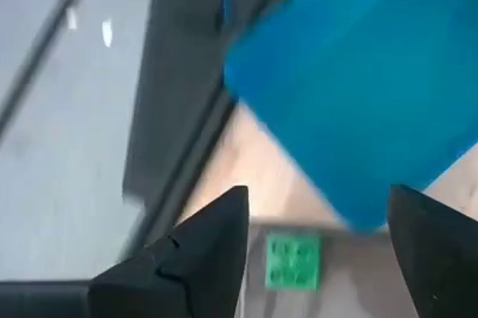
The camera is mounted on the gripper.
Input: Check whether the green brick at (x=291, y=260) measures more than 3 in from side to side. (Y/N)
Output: N
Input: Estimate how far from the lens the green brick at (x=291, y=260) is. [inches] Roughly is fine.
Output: 9
